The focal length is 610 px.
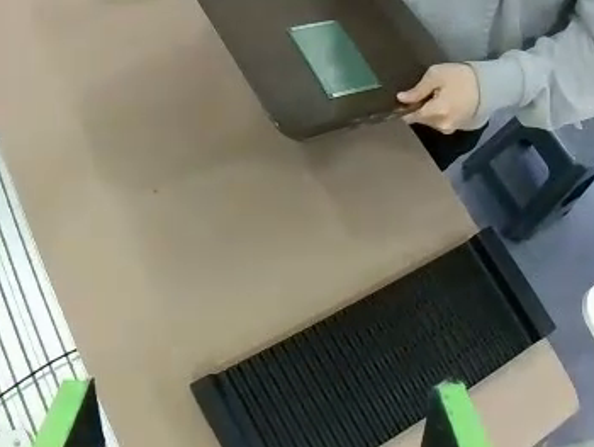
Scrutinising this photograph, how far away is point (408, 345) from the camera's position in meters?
0.78

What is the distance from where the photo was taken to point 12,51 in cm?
89.4

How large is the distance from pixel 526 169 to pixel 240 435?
5.272 feet

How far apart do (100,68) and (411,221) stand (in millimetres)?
537

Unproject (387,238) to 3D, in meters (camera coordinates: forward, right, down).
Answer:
(0.863, 0.131, 0.022)

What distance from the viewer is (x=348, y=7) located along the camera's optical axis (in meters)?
0.81

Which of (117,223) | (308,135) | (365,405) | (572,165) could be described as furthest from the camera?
(572,165)

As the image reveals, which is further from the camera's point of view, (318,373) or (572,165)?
(572,165)

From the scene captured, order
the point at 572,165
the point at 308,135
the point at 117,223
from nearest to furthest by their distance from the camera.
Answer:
1. the point at 308,135
2. the point at 117,223
3. the point at 572,165

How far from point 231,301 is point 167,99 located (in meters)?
0.33

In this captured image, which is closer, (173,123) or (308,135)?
(308,135)

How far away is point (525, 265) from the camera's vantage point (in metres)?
1.89

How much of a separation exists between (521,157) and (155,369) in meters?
1.63

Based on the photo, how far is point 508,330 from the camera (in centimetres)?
81.1

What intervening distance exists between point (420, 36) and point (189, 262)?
44.1 cm

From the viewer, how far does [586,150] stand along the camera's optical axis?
162.5 cm

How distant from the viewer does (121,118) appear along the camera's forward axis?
2.871ft

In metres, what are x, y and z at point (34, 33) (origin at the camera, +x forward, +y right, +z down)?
(0.915, -0.435, -0.321)

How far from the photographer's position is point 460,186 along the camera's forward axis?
1.96 m

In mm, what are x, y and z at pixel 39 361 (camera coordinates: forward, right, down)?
(835, -383, 207)

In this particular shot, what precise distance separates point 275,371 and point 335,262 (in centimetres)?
17.9

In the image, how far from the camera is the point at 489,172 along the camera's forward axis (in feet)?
6.30

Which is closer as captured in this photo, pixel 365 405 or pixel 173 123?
pixel 365 405
